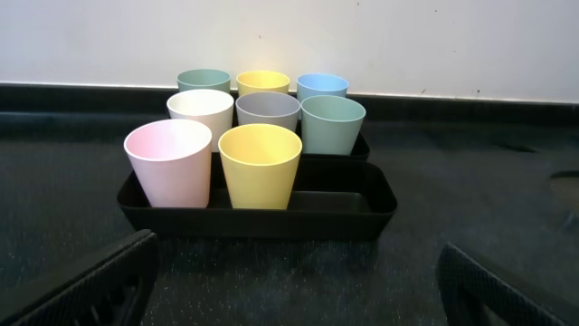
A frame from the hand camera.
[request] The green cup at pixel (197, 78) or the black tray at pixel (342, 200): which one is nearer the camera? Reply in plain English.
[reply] Closer: the black tray
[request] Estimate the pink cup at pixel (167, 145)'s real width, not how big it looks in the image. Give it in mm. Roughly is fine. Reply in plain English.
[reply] 66 mm or so.
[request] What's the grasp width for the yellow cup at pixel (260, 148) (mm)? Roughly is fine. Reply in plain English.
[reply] Somewhere near 64 mm.
